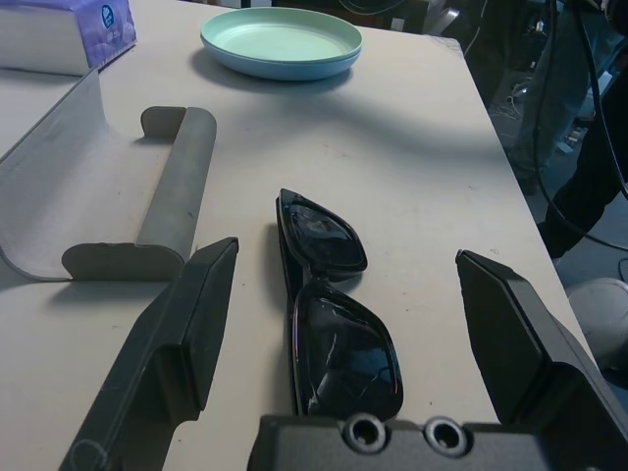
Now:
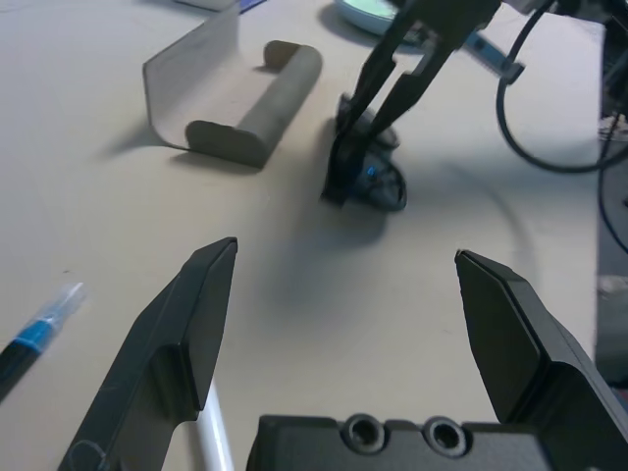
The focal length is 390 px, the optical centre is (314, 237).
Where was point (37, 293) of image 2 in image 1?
out of view
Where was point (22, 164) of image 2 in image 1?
out of view
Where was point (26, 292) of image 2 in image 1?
out of view
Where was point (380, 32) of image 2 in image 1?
[267, 76]
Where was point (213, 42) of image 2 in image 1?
[73, 125]
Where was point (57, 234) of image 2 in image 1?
out of view
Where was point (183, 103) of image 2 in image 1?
[48, 213]
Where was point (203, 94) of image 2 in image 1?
[74, 192]
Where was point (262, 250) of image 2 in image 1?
hidden
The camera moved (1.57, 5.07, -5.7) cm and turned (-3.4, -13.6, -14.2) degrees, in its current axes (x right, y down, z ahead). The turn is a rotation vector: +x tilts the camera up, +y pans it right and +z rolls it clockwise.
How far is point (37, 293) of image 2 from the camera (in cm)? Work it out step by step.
Same point in image 1: out of view, so can't triangulate
Depth ≈ 20.3 cm
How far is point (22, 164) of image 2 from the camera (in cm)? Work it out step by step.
Same point in image 1: out of view, so can't triangulate
Depth ≈ 27.2 cm
